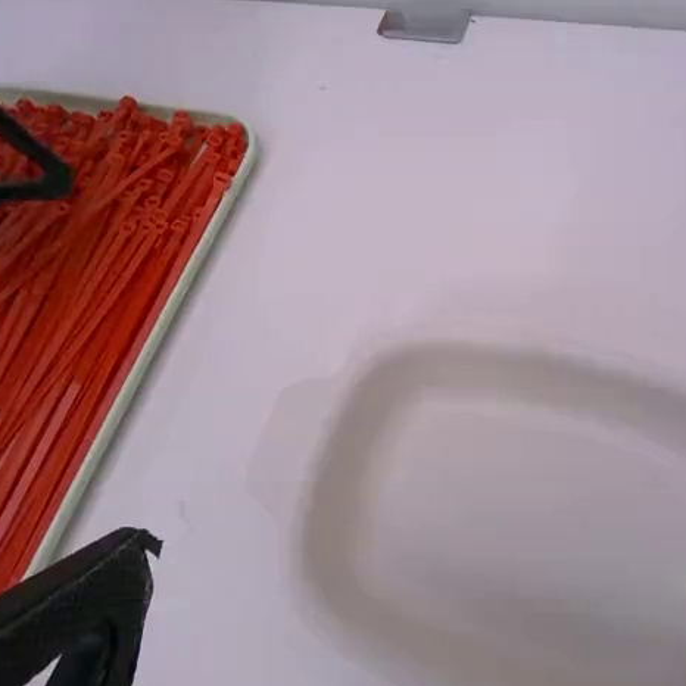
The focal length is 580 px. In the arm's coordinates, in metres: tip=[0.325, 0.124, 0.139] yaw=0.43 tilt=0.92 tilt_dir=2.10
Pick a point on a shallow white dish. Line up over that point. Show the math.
Shallow white dish: at (530, 504)
Going straight down, the gripper lands at: (483, 604)
Gap right in the image ≈ 0.023 m
Gap up in the image ≈ 0.041 m
Image right, in the arm's axes = (cos(yaw), sin(yaw)) = (cos(0.43), sin(0.43)) = (0.909, 0.417)
Image up, in the arm's axes = (-sin(yaw), cos(yaw)) = (-0.417, 0.909)
Move = gap right × image right + gap up × image up = 0.023 × (0.909, 0.417) + 0.041 × (-0.417, 0.909) = (0.004, 0.047) m
Goal = tip + move = (0.325, 0.124) + (0.004, 0.047) = (0.329, 0.171) m
Distance to move = √(0.004² + 0.047²) = 0.047 m
Lined up before the move (within 0.02 m)? 0.047 ≥ 0.02, so no
